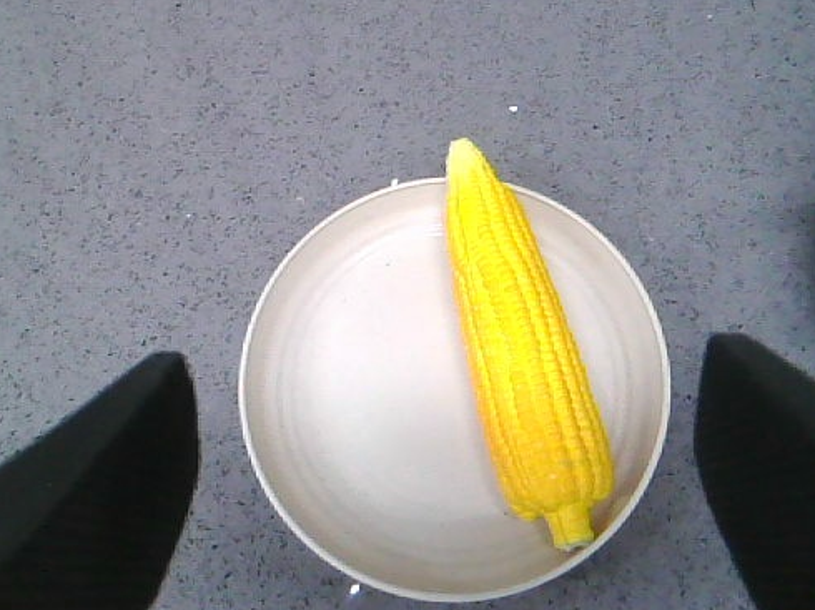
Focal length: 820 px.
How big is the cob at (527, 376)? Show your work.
True size ≈ 19.3 cm
Endpoints: (455, 142), (579, 546)
Apparent size = √((579 − 455)² + (546 − 142)²) = 423 px
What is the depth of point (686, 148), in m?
0.468
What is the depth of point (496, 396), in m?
0.350
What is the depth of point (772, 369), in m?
0.105
